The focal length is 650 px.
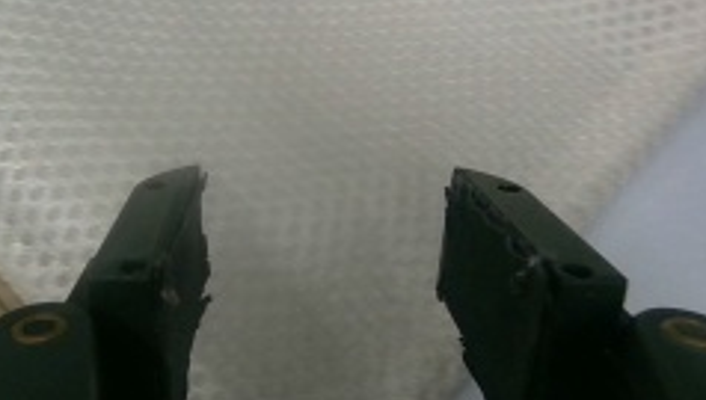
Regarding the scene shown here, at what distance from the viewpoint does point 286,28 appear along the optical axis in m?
0.155

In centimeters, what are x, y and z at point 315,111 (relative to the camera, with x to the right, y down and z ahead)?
(-0.9, -2.0, 14.7)

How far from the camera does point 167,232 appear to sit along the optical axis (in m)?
0.078

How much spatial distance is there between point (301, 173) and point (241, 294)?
0.128ft

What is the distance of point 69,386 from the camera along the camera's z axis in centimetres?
5.7

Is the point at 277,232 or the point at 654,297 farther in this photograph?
the point at 654,297

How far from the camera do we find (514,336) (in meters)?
0.080

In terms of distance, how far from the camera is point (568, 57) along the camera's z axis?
0.164 metres

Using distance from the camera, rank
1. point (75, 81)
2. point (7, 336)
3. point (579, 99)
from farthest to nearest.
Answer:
point (579, 99), point (75, 81), point (7, 336)

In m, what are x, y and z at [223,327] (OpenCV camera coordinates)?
(-0.021, 0.021, 0.103)

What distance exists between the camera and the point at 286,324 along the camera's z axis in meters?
0.106

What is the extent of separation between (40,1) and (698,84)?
0.158 metres

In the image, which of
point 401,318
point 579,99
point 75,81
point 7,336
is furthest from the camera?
point 579,99

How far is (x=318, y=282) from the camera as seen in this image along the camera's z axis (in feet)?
0.399

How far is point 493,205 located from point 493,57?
8.1cm

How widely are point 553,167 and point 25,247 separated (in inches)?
4.42

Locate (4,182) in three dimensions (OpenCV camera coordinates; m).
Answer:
(-0.071, -0.004, 0.124)

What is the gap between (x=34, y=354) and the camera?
0.061 metres

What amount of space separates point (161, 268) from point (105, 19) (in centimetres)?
9.6

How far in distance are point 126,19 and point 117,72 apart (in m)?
0.015

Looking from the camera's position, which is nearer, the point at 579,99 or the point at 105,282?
the point at 105,282

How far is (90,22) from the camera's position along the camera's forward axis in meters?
0.143

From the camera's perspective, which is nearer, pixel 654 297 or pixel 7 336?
pixel 7 336
